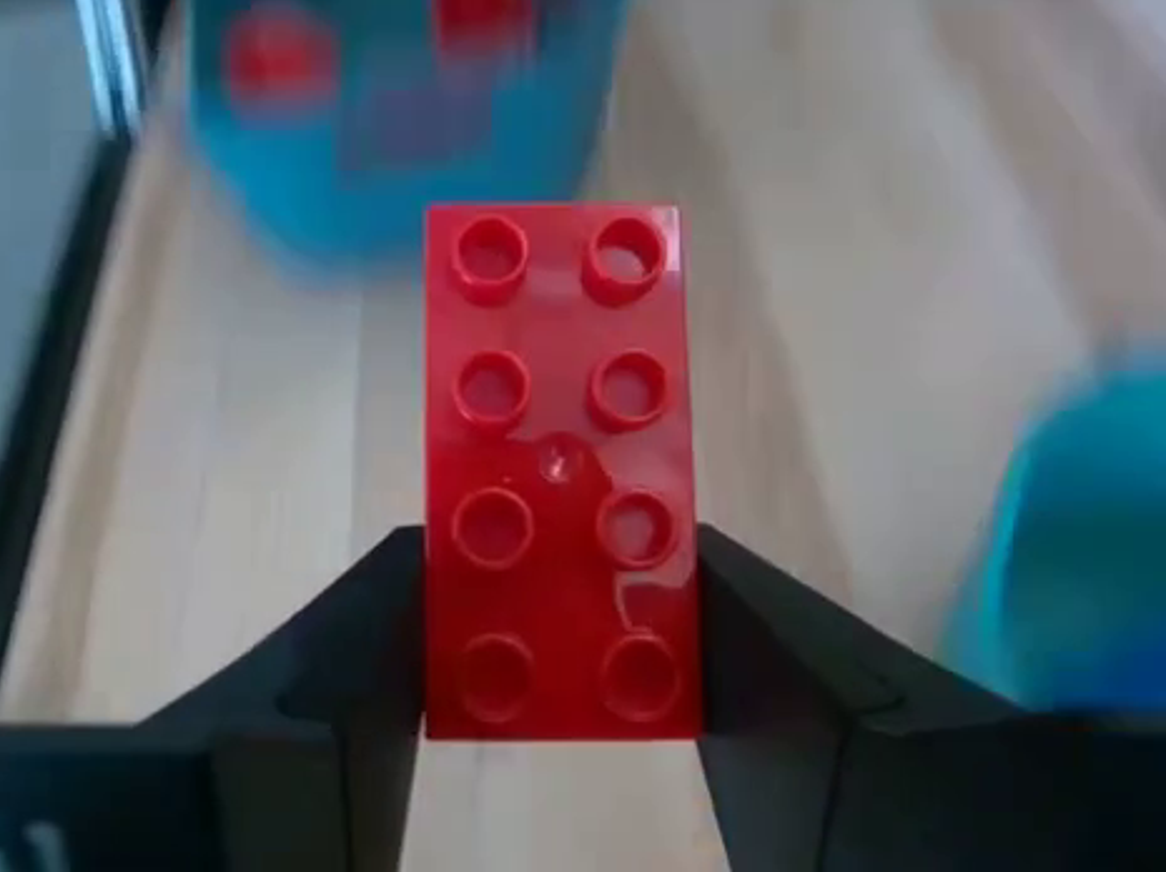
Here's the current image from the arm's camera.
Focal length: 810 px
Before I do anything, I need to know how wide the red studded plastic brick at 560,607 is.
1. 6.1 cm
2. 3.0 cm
2
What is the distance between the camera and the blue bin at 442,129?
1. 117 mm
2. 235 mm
2
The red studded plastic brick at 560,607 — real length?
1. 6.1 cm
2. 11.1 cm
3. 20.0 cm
1
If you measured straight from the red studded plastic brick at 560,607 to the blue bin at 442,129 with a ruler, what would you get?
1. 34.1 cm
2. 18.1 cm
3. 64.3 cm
2
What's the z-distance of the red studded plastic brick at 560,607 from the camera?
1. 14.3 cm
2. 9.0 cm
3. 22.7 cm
2
